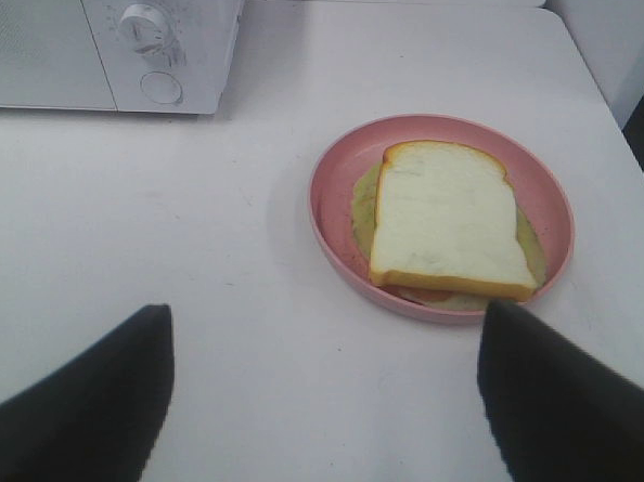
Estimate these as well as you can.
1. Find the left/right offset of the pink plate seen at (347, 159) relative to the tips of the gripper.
Right 2.5 centimetres.
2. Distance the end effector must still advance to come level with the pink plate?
Roughly 36.4 centimetres.
